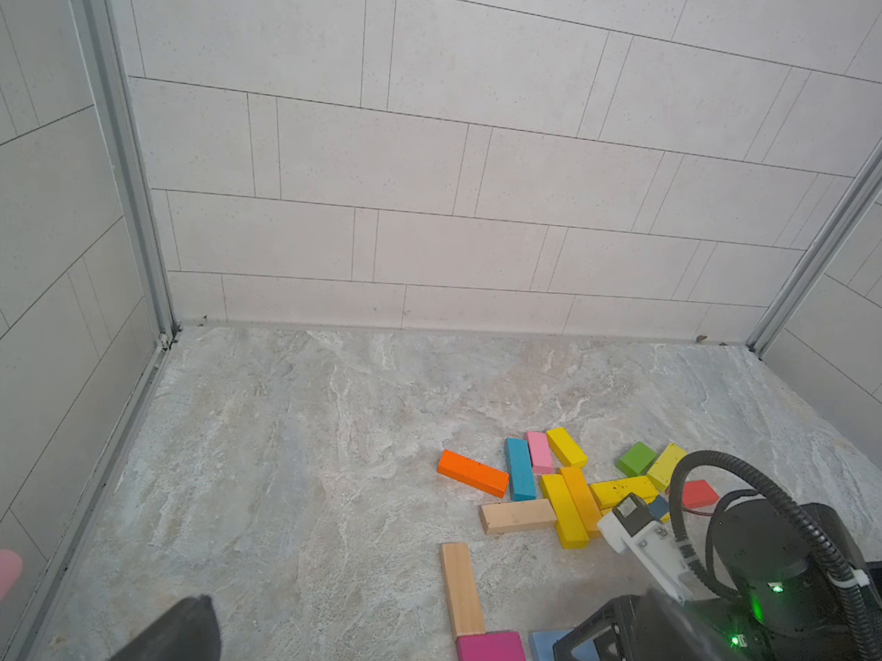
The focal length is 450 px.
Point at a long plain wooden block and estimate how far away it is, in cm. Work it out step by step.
Position in the image: (507, 516)
Opposite edges: (481, 520), (554, 511)
Size in the image = √((554 − 481)² + (520 − 511)²) = 74 px
Real size ≈ 8.9 cm
Depth = focal length × real size ÷ size in the image = 450 × 8.9 ÷ 74 = 54.1 cm
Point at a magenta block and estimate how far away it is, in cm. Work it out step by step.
Position in the image: (489, 653)
Opposite edges: (458, 657), (524, 651)
Size in the image = √((524 − 458)² + (657 − 651)²) = 66 px
Real size ≈ 6.1 cm
Depth = focal length × real size ÷ size in the image = 450 × 6.1 ÷ 66 = 41.6 cm
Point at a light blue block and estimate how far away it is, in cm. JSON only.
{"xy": [516, 447], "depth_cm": 59.6}
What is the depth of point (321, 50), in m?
0.557
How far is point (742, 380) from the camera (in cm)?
82.9
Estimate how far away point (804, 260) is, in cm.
86.9
